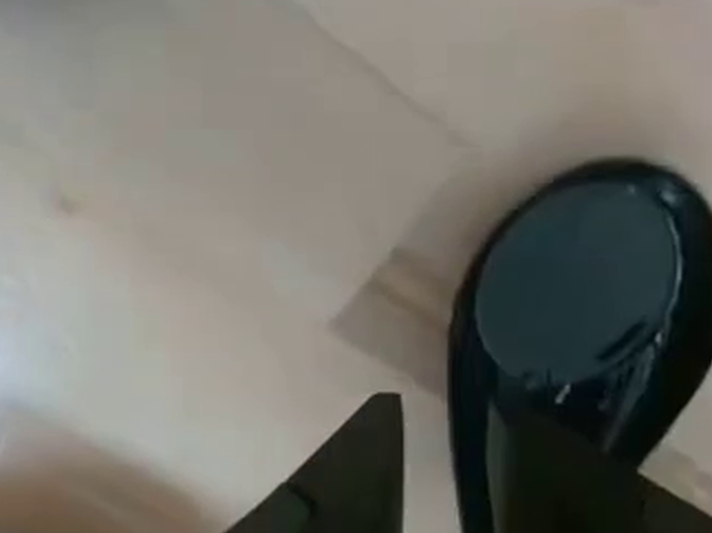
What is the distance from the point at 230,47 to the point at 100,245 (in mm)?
43

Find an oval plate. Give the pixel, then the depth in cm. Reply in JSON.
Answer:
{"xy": [598, 298], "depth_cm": 12.5}

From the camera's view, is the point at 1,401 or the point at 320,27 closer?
the point at 320,27

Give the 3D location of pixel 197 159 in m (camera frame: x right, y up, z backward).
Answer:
(-0.027, 0.018, -0.122)

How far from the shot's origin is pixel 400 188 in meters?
0.12

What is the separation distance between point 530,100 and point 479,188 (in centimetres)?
1.7

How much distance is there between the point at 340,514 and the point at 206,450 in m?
0.09

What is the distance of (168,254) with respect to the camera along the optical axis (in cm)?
13.0

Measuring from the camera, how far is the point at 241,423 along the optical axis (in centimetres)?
14.7

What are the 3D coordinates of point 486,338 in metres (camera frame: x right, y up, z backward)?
(0.023, -0.013, -0.128)

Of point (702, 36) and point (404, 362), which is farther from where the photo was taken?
point (404, 362)

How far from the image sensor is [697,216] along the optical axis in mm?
121

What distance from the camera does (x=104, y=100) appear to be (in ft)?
0.39

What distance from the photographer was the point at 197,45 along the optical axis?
0.11 m

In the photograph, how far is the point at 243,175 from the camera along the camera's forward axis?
0.12 meters

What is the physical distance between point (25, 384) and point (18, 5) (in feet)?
0.23

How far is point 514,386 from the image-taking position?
12.9 centimetres
